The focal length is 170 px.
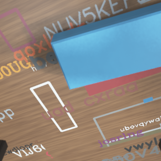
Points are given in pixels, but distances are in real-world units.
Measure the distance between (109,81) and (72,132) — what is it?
0.096 metres

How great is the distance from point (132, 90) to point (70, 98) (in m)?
0.075

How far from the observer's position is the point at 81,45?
0.468ft

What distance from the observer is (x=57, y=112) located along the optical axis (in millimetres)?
217

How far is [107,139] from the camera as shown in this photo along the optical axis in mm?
247

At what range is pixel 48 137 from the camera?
0.242 metres

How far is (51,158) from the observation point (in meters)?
0.269

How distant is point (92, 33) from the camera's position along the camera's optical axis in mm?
137

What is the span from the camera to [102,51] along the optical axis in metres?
0.146

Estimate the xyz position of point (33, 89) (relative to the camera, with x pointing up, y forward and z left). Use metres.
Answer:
(-0.010, 0.197, 0.053)

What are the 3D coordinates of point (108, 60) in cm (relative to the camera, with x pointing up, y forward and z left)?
(1.8, 15.0, -2.4)

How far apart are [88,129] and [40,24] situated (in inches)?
5.87

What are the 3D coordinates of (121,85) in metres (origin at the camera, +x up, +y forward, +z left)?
(-0.006, 0.196, -0.047)

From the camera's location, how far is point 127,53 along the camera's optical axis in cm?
14.7

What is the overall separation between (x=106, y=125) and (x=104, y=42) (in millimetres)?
130

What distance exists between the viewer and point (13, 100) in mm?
205

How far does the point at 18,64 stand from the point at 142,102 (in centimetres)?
15.0
